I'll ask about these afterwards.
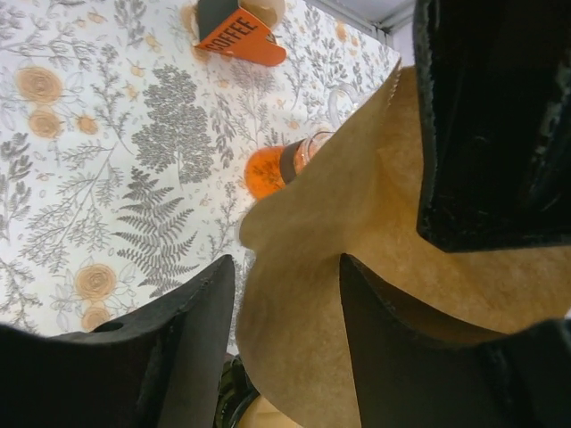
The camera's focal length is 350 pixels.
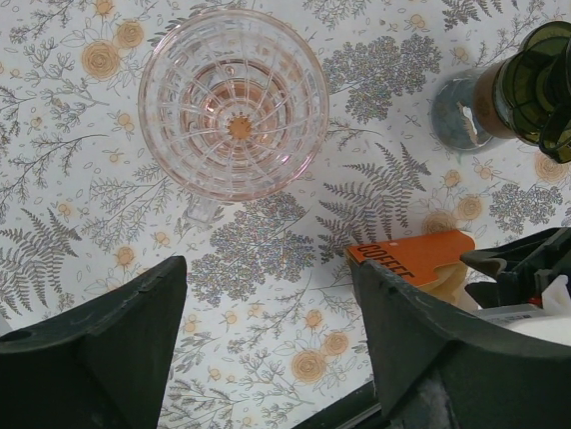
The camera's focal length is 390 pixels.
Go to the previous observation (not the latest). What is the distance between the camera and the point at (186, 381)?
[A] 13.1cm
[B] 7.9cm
B
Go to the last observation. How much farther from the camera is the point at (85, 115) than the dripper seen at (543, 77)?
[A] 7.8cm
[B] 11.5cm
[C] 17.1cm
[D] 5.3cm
B
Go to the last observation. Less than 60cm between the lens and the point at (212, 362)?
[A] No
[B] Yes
B
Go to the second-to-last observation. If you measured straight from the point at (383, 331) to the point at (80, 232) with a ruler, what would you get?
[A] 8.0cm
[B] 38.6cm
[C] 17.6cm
B
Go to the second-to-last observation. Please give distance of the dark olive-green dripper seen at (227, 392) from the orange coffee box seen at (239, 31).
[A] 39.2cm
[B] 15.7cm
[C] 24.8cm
A
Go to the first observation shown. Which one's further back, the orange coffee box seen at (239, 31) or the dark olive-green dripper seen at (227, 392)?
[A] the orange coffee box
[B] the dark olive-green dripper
A
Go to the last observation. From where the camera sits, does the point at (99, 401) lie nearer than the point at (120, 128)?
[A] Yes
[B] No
A
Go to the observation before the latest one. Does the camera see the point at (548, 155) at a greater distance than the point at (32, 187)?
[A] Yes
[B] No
B
